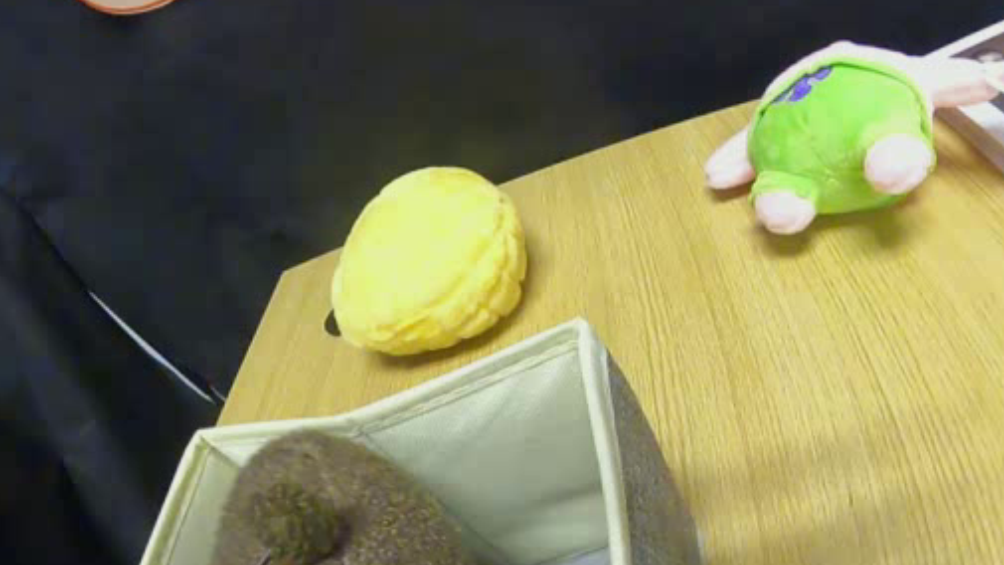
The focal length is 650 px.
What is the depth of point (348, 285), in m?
0.49
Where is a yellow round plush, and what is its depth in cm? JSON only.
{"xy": [430, 259], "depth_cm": 45.2}
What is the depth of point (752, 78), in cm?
56.5
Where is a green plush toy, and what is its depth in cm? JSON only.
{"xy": [834, 138], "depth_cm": 31.1}
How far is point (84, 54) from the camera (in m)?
0.65
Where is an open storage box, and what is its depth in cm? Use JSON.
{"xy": [557, 432], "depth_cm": 23.4}
